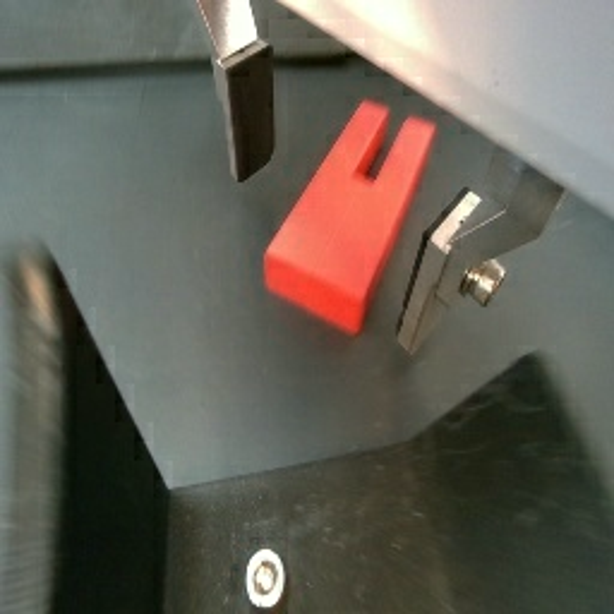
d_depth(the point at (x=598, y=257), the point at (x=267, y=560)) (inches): 3.0
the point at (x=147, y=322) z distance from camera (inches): 5.6
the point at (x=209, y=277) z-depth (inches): 6.1
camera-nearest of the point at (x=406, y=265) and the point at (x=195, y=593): point at (x=195, y=593)
